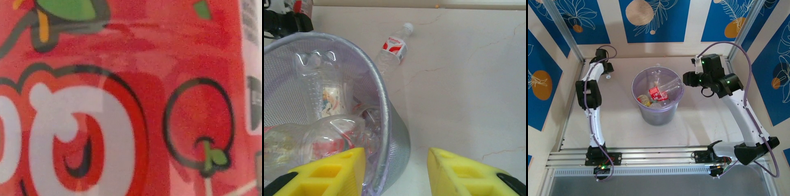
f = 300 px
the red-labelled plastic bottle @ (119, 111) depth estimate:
54 mm.
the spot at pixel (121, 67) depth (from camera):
56 mm.
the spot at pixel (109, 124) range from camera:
53 mm.
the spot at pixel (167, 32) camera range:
59 mm.
